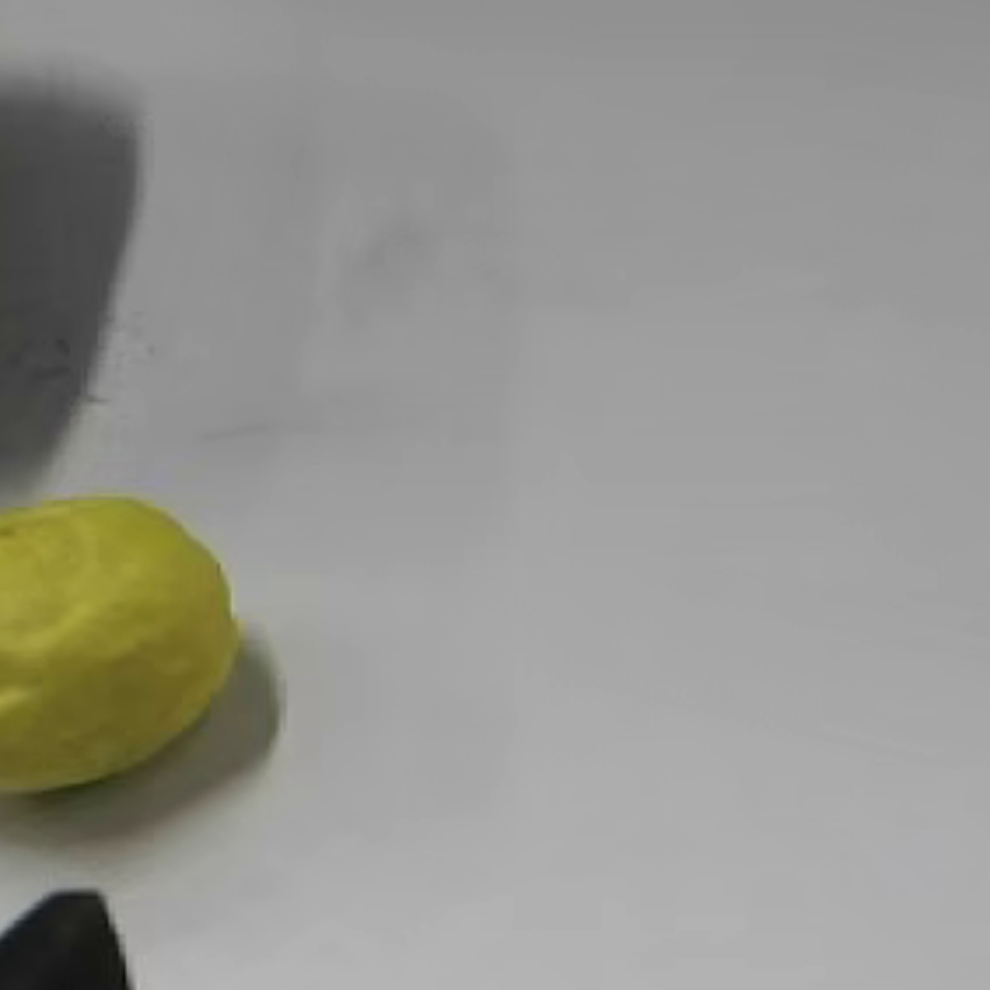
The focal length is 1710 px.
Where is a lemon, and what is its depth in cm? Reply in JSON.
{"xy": [61, 641], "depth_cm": 35.3}
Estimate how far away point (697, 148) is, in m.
0.556
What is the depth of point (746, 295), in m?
0.512
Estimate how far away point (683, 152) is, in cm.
55.5
